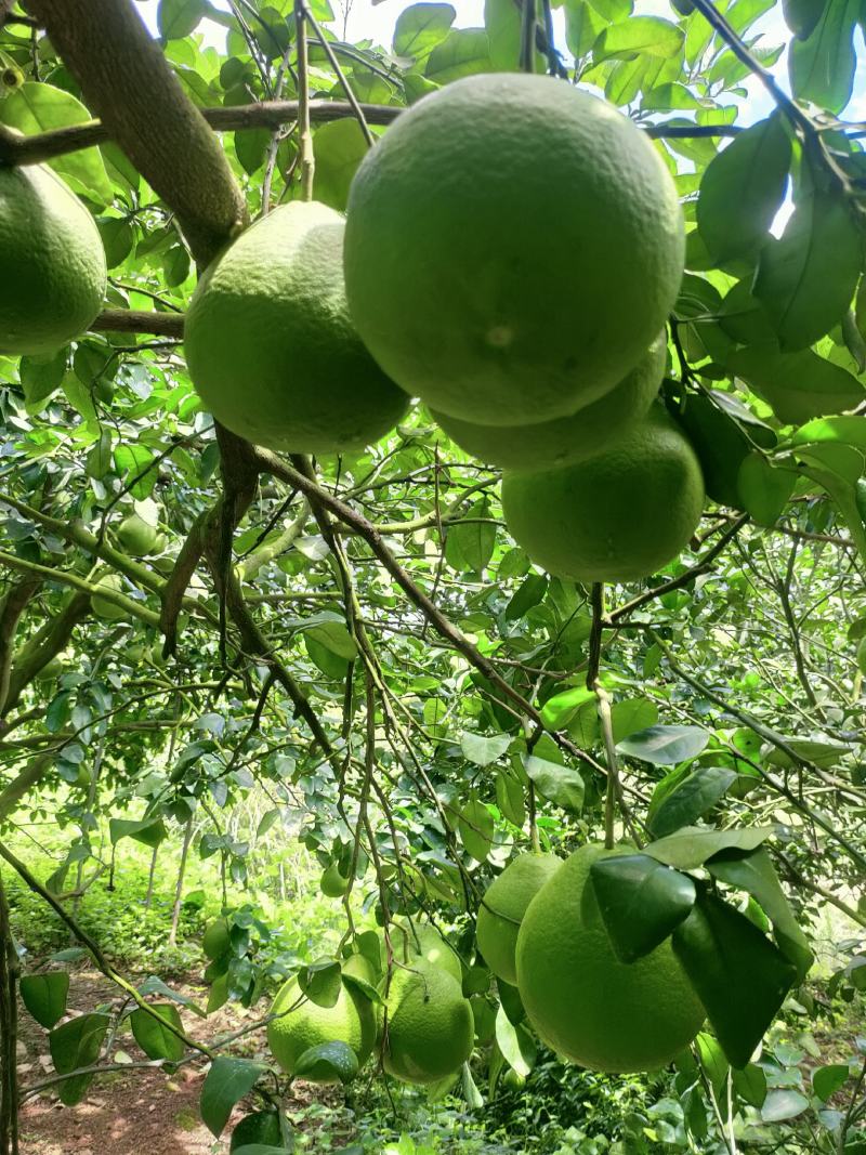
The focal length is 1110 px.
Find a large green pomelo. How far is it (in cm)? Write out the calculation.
Position in the image: (512, 250)
Endpoints: (463, 419), (560, 83)
Apparent size = sqrt((560 - 463)^2 + (419 - 83)^2) = 350 px
True size ≈ 16.3 cm
Distance from the camera = focal length * true size / apparent size = 1110 * 16.3 / 350 = 51.7 cm
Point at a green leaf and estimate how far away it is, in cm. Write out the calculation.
Position in the image: (732, 974)
Endpoints: (703, 895), (758, 1044)
Apparent size = sqrt((758 - 703)^2 + (1044 - 895)^2) = 159 px
True size ≈ 9.0 cm
Distance from the camera = focal length * true size / apparent size = 1110 * 9.0 / 159 = 62.8 cm
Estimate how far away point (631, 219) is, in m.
0.524
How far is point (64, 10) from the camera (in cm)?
64.4
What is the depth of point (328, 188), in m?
0.870
